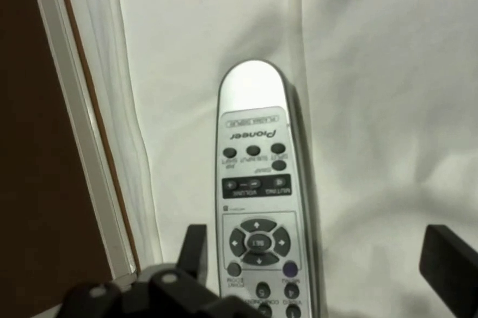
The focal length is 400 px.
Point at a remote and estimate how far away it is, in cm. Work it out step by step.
Location: (267, 268)
Edges: (216, 199), (304, 191)
Size in pixels = sqrt((304 - 216)^2 + (199 - 191)^2) = 88 px
Physical size ≈ 4.4 cm
Depth = focal length * physical size / size in pixels = 400 * 4.4 / 88 = 20.0 cm
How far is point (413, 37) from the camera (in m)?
0.202
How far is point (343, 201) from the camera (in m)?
0.209
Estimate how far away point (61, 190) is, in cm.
153.4
